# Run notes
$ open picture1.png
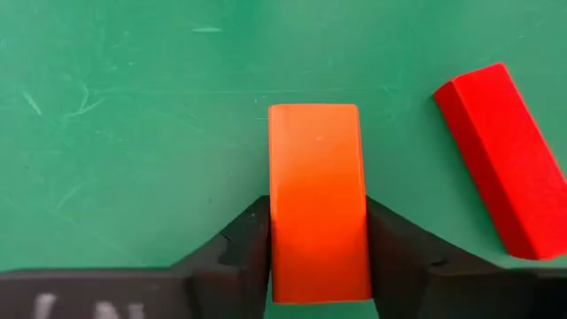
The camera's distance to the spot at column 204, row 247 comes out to 65 mm.
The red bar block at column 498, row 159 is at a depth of 105 mm.
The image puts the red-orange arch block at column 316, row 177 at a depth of 89 mm.
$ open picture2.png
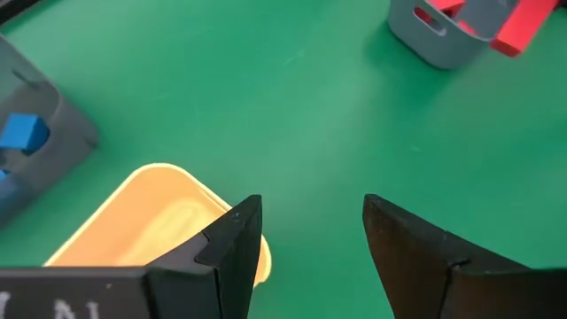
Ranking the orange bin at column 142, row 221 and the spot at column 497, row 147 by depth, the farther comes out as the spot at column 497, row 147.
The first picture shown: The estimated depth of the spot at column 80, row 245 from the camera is 104 mm.
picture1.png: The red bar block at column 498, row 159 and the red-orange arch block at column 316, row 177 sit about 71 mm from each other.
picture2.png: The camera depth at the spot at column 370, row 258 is 311 mm.
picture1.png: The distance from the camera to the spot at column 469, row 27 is 132 mm.
